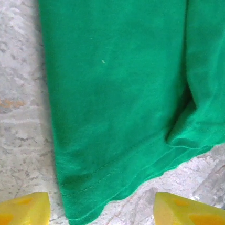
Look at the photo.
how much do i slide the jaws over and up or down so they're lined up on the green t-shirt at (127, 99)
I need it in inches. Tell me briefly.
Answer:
Slide 0.6 inches right and 1.4 inches up.
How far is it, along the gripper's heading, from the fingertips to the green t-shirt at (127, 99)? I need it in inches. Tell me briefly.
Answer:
Something like 1.7 inches.
